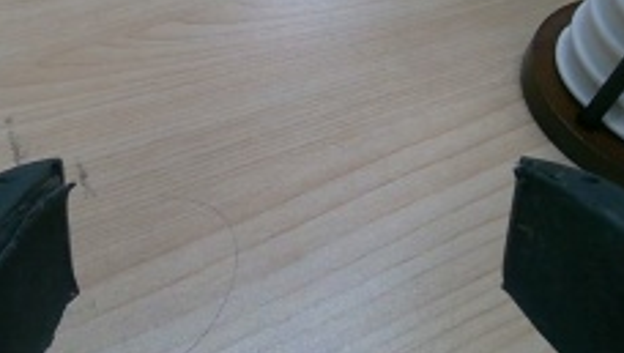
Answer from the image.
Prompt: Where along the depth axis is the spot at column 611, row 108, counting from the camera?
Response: 22.7 cm.

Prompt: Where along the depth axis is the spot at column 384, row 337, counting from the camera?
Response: 18.8 cm.

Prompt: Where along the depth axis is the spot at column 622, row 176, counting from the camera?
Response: 22.7 cm.

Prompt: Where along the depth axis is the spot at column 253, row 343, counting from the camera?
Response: 18.0 cm.

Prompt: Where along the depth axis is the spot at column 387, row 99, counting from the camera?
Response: 24.4 cm.

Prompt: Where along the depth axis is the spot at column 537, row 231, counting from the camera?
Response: 9.3 cm.

